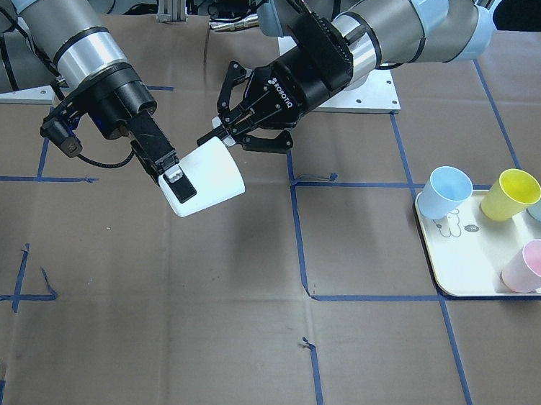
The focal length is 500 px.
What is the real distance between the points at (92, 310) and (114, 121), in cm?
38.4
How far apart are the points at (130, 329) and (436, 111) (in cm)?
80.5
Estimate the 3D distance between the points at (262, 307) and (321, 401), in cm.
17.4
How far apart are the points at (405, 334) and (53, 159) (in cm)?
72.1
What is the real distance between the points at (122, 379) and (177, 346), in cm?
10.0
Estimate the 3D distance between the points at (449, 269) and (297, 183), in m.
0.32
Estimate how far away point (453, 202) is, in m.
0.91
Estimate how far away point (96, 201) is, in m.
0.94
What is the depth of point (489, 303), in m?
0.87
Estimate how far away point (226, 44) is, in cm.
113.8
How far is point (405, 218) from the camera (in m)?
0.95
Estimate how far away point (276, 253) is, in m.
0.91
